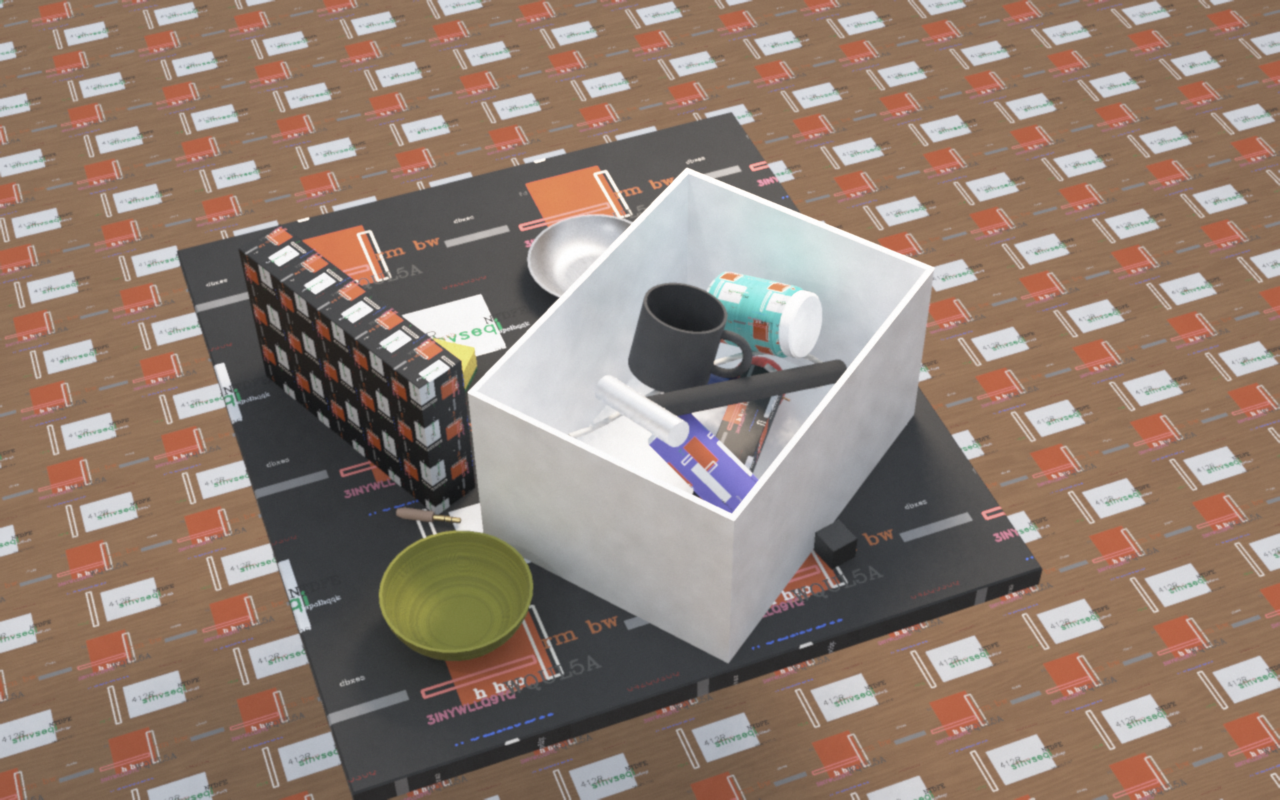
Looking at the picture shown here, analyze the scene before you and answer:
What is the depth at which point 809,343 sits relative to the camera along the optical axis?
198.5 cm

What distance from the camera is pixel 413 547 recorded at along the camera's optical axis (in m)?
1.906

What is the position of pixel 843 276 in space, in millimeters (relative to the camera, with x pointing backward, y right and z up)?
(-2015, 217, 132)

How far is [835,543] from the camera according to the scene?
1.933 m

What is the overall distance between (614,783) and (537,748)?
0.978 meters

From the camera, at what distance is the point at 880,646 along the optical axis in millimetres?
2948

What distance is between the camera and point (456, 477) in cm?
199.3

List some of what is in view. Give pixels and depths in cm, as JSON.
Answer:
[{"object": "plug", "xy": [425, 515], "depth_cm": 199.1}, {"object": "jar", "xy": [769, 314], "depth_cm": 195.1}]

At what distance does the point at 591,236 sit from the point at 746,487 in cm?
54.0

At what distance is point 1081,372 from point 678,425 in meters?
1.744

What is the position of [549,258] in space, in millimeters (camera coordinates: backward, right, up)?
(-2263, -109, 170)

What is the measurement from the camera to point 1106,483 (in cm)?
317.5

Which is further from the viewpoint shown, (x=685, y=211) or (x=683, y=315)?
(x=685, y=211)

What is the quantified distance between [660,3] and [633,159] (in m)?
1.825

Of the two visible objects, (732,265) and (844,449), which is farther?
(732,265)

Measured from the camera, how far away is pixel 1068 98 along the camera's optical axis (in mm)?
3898

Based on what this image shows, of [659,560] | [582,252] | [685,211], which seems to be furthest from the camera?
[582,252]

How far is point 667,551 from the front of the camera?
180.4 cm
